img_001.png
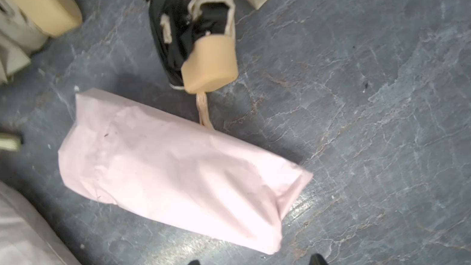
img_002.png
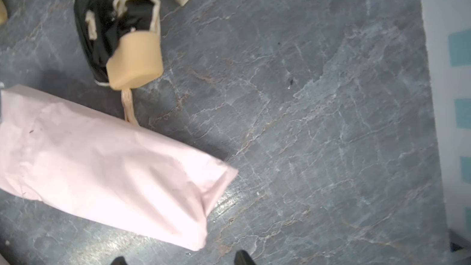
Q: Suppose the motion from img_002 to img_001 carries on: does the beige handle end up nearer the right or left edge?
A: Right.
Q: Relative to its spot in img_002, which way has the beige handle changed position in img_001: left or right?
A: Right.
